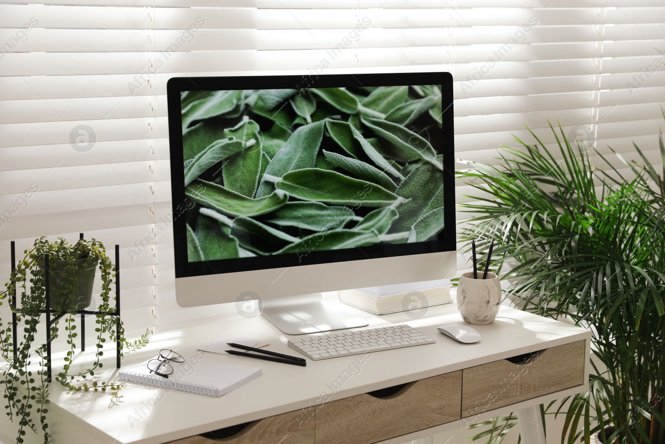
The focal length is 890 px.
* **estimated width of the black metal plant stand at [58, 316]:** 0.19 metres
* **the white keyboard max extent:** 0.27 metres
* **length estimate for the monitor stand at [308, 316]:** 0.22 metres
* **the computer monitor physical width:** 0.56 metres
